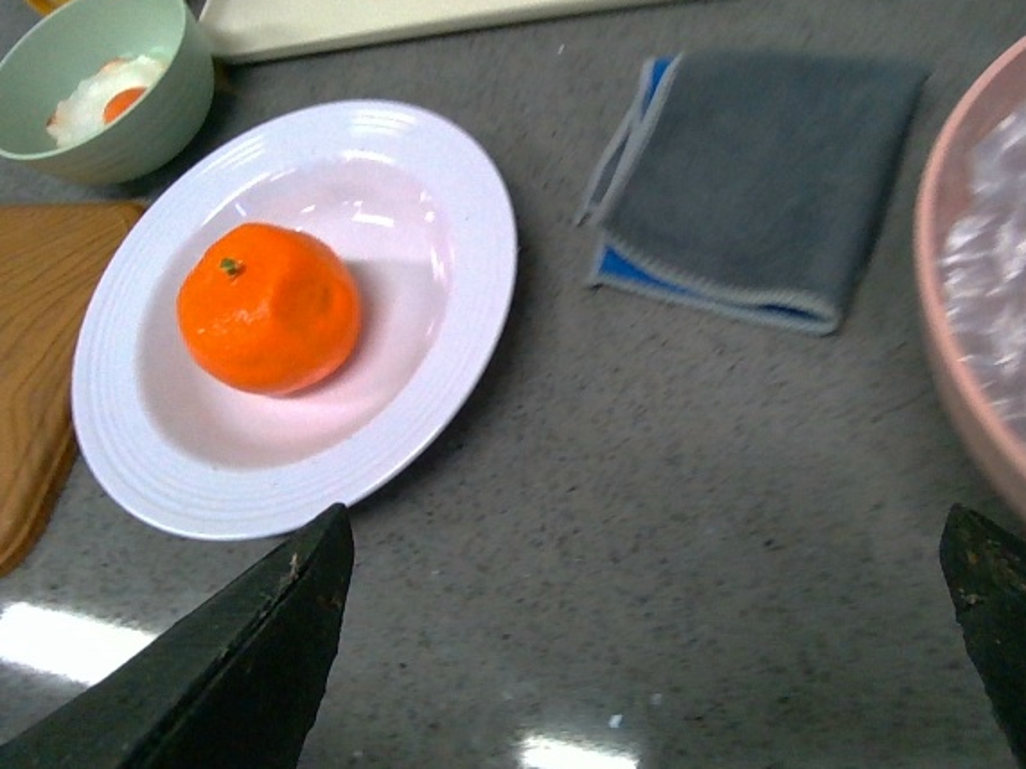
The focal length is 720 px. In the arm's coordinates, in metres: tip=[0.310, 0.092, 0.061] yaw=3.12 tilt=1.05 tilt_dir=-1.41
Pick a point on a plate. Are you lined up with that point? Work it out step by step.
Plate: at (205, 460)
Spot straight below the gripper: (740, 656)
Gap right in the picture ~ -0.210 m
Gap up in the picture ~ 0.075 m
Picture right, in the arm's axes = (cos(yaw), sin(yaw)) = (cos(3.12), sin(3.12)) = (-1.000, 0.022)
Picture up, in the arm's axes = (-sin(yaw), cos(yaw)) = (-0.022, -1.000)
Move = gap right * picture right + gap up * picture up = -0.210 * (-1.000, 0.022) + 0.075 * (-0.022, -1.000) = (0.208, -0.080) m
New position = tip + move = (0.310, 0.092) + (0.208, -0.080) = (0.518, 0.012) m
Distance to move = sqrt(0.208**2 + (-0.080)**2) = 0.223 m
Lined up (within 0.02 m)? 0.223 >= 0.02, so no
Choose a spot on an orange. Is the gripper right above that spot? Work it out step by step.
Orange: at (270, 300)
Spot straight below the gripper: (740, 656)
Gap right in the picture ~ -0.169 m
Gap up in the picture ~ 0.130 m
Picture right, in the arm's axes = (cos(yaw), sin(yaw)) = (cos(3.12), sin(3.12)) = (-1.000, 0.022)
Picture up, in the arm's axes = (-sin(yaw), cos(yaw)) = (-0.022, -1.000)
Move = gap right * picture right + gap up * picture up = -0.169 * (-1.000, 0.022) + 0.130 * (-0.022, -1.000) = (0.166, -0.134) m
New position = tip + move = (0.310, 0.092) + (0.166, -0.134) = (0.476, -0.042) m
Distance to move = sqrt(0.166**2 + (-0.134)**2) = 0.213 m
Lined up (within 0.02 m)? 0.213 >= 0.02, so no
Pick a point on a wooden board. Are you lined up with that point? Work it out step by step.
Wooden board: at (58, 247)
Spot straight below the gripper: (740, 656)
Gap right in the picture ~ -0.363 m
Gap up in the picture ~ 0.222 m
Picture right, in the arm's axes = (cos(yaw), sin(yaw)) = (cos(3.12), sin(3.12)) = (-1.000, 0.022)
Picture up, in the arm's axes = (-sin(yaw), cos(yaw)) = (-0.022, -1.000)
Move = gap right * picture right + gap up * picture up = -0.363 * (-1.000, 0.022) + 0.222 * (-0.022, -1.000) = (0.358, -0.230) m
New position = tip + move = (0.310, 0.092) + (0.358, -0.230) = (0.668, -0.138) m
Distance to move = sqrt(0.358**2 + (-0.230)**2) = 0.426 m
Lined up (within 0.02 m)? 0.426 >= 0.02, so no
